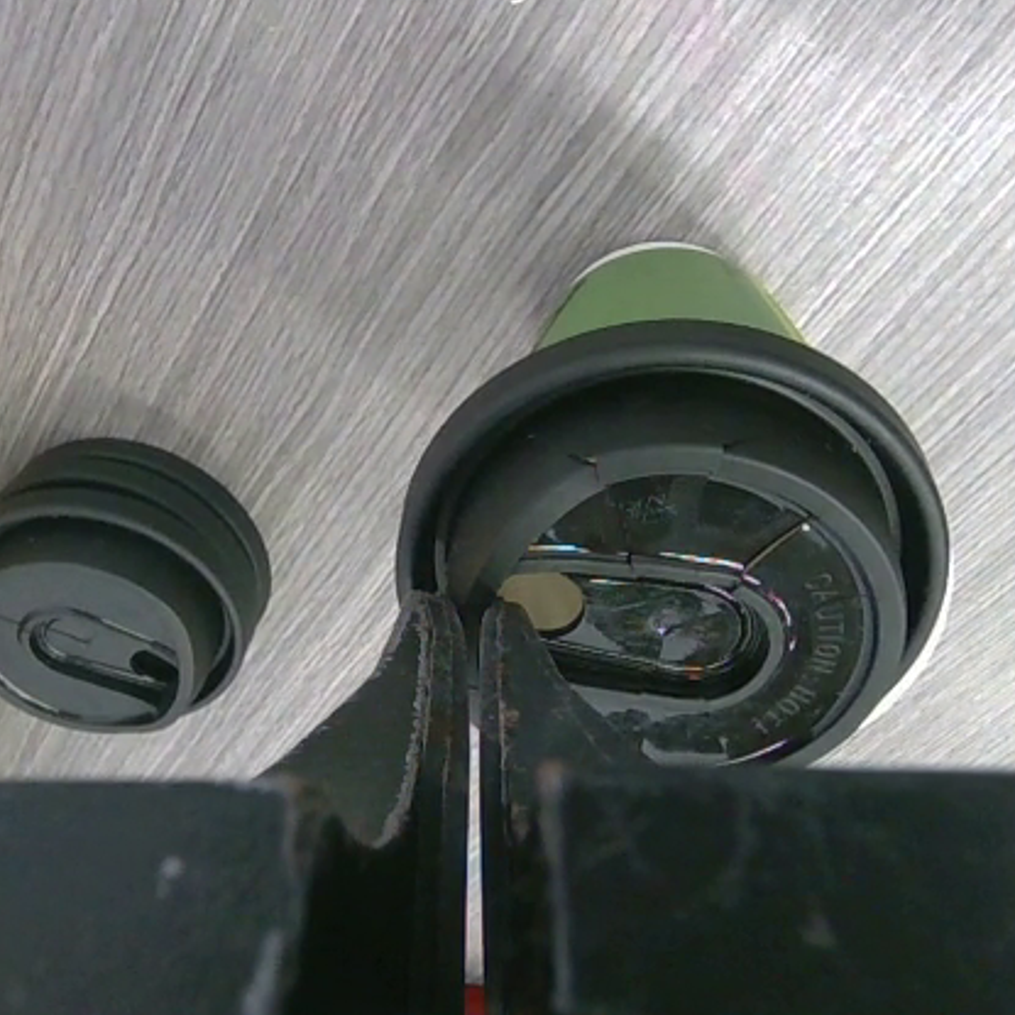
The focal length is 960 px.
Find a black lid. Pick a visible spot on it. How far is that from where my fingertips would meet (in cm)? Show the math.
Where the fingertips would meet: pixel (469, 607), depth ≈ 14.9 cm
Black lid: pixel (111, 580), depth ≈ 26.3 cm
Ahead = object depth − fingertip depth = 26.3 − 14.9 = 11.4 cm
Right of the fingertips ≈ -10.1 cm
Down from the fingertips ≈ 0.7 cm
Total distance = √(ahead² + right² + down²) = √(11.4² + (-10.1)² + 0.7²) = 15.2 cm
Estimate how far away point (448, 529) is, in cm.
15.3
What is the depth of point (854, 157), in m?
0.231
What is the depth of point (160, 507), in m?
0.275
